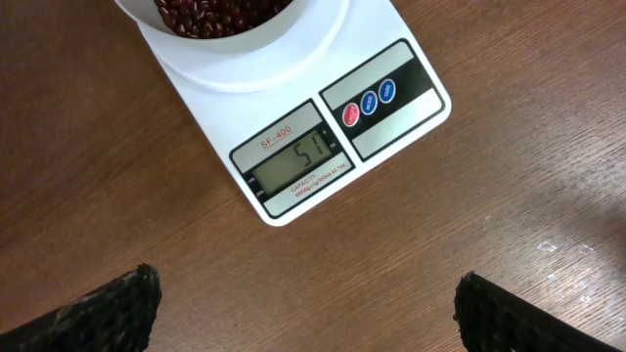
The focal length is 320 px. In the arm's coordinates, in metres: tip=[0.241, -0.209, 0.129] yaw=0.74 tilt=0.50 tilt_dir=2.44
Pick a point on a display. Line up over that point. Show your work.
Display: at (307, 152)
Where the gripper would land: (325, 231)
Offset right in the image ~ -0.012 m
Offset up in the image ~ 0.055 m
Image right, in the arm's axes = (cos(yaw), sin(yaw)) = (cos(0.74), sin(0.74)) = (0.738, 0.674)
Image up, in the arm's axes = (-sin(yaw), cos(yaw)) = (-0.674, 0.738)
Move = offset right * image right + offset up * image up = -0.012 * (0.738, 0.674) + 0.055 * (-0.674, 0.738) = (-0.046, 0.033) m
Target = tip + move = (0.241, -0.209) + (-0.046, 0.033) = (0.195, -0.176) m
Distance to move = sqrt((-0.046)**2 + 0.033**2) = 0.057 m
Lined up before moving (within 0.02 m)? 0.057 >= 0.02, so no
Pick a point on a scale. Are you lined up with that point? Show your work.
Scale: at (309, 107)
Where the gripper would land: (325, 231)
Offset right in the image ~ -0.010 m
Offset up in the image ~ 0.085 m
Image right, in the arm's axes = (cos(yaw), sin(yaw)) = (cos(0.74), sin(0.74)) = (0.738, 0.674)
Image up, in the arm's axes = (-sin(yaw), cos(yaw)) = (-0.674, 0.738)
Move = offset right * image right + offset up * image up = -0.010 * (0.738, 0.674) + 0.085 * (-0.674, 0.738) = (-0.065, 0.056) m
Target = tip + move = (0.241, -0.209) + (-0.065, 0.056) = (0.176, -0.153) m
Distance to move = sqrt((-0.065)**2 + 0.056**2) = 0.086 m
Lined up (within 0.02 m)? 0.086 >= 0.02, so no
